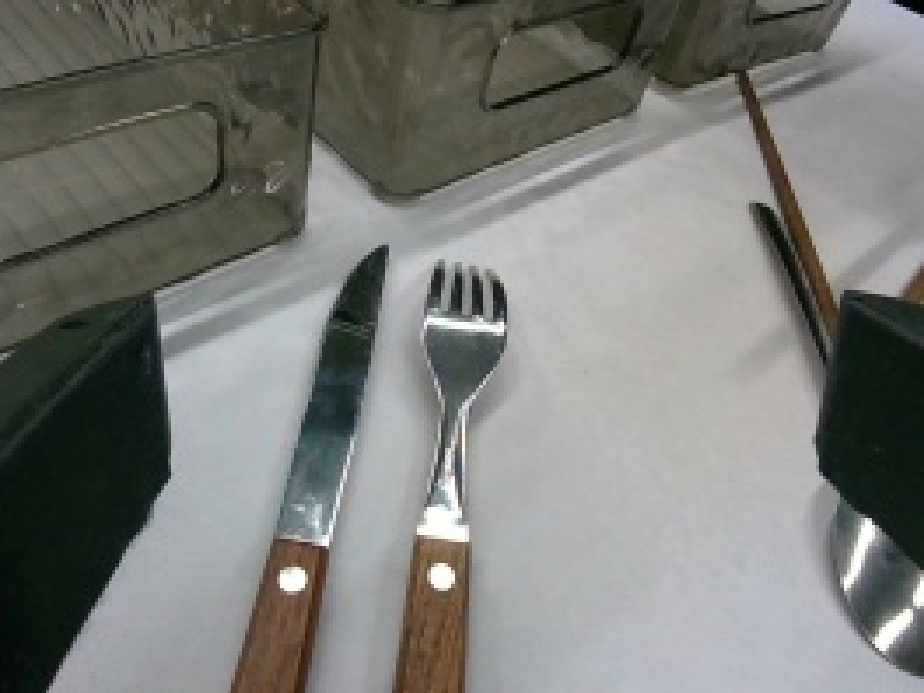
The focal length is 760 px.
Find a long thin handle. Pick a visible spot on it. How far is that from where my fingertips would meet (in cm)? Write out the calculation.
Where the fingertips would meet: pixel (498, 324), depth ≈ 11.4 cm
Long thin handle: pixel (288, 603), depth ≈ 16.1 cm
Ahead = object depth - fingertip depth = 16.1 - 11.4 = 4.7 cm
Right of the fingertips ≈ -4.0 cm
Down from the fingertips ≈ 6.3 cm
Total distance = sqrt(ahead^2 + right^2 + down^2) = sqrt(4.7^2 + (-4.0)^2 + 6.3^2) = 8.8 cm
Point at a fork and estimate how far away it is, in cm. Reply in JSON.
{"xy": [463, 309], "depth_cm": 22.9}
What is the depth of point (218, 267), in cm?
23.9
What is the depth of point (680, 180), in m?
0.321
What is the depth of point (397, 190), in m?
0.272
